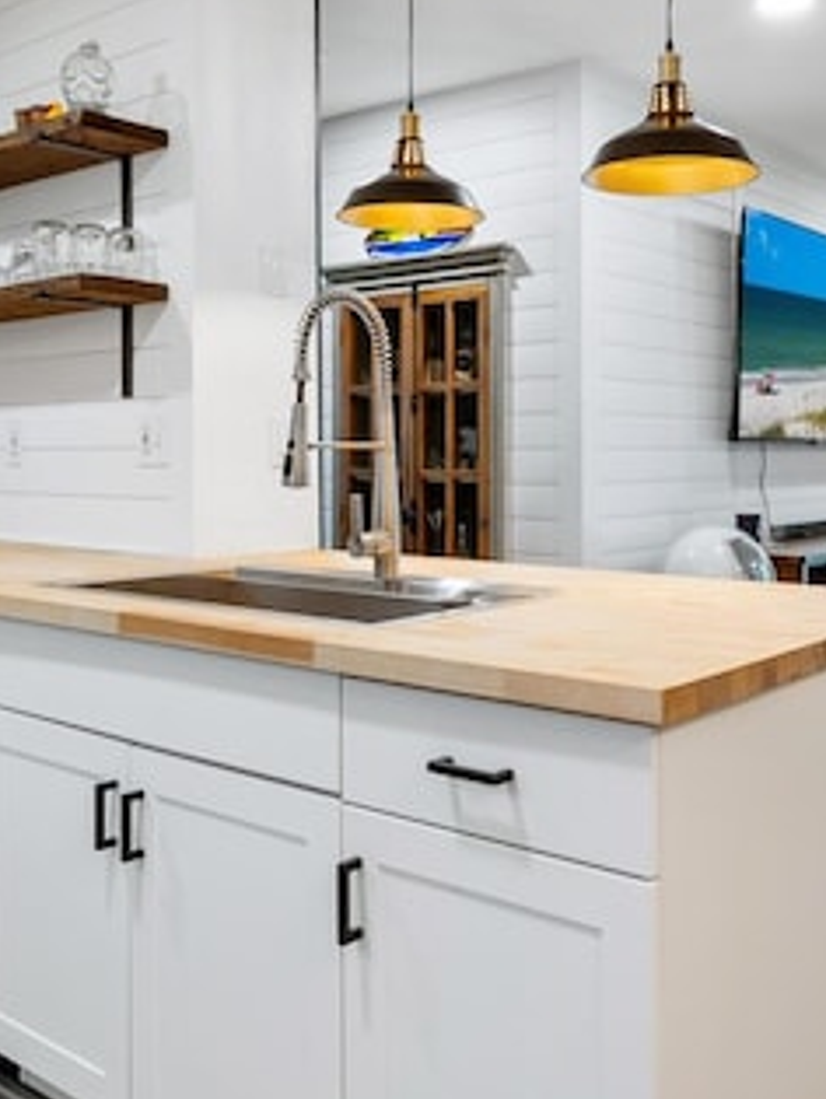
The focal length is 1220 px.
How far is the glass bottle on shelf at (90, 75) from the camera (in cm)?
300.8
